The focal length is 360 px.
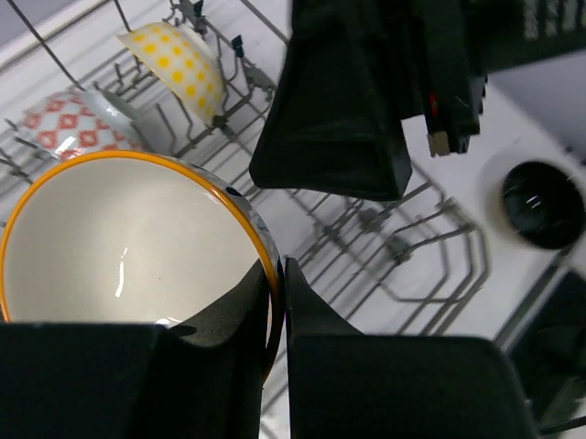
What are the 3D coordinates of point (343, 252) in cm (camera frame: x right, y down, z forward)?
(6.3, 3.8, 43.6)

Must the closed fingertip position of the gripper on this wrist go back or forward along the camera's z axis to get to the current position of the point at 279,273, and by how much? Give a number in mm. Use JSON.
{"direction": "back", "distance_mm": 26}

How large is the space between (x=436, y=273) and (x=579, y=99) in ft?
1.052

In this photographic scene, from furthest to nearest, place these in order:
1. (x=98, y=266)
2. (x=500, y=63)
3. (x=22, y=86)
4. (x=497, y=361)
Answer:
(x=22, y=86), (x=98, y=266), (x=500, y=63), (x=497, y=361)

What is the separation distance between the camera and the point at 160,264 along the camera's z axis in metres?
0.168

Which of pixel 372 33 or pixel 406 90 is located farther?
pixel 406 90

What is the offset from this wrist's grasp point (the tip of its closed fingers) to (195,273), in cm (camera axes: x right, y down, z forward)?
(-3.9, 0.6, 1.6)

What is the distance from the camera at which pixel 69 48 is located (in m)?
0.450

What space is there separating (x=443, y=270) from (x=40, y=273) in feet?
1.395

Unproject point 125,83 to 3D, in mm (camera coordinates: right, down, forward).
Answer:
(-205, -171, 440)

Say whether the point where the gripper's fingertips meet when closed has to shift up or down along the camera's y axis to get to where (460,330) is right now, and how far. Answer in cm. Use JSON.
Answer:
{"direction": "down", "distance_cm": 11.6}

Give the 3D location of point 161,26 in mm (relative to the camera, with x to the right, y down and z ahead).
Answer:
(-119, -179, 325)

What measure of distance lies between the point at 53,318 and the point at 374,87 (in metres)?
0.159

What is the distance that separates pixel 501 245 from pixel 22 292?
1.638 feet

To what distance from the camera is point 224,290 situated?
0.161 metres

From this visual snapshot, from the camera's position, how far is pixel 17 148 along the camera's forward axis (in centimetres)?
39.7

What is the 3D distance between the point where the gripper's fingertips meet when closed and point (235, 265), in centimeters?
2.0

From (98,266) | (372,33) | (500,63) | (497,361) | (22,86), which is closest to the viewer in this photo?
(497,361)

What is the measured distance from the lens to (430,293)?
44.2 centimetres

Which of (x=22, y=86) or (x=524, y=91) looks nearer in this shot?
(x=22, y=86)

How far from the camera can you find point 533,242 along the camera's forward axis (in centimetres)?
44.7

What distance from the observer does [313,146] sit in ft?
0.478

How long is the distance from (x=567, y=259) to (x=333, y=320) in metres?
0.530

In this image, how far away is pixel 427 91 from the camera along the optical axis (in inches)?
5.16

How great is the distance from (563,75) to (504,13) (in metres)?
0.507

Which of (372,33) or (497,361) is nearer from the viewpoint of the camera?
(497,361)

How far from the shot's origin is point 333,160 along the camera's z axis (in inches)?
5.68
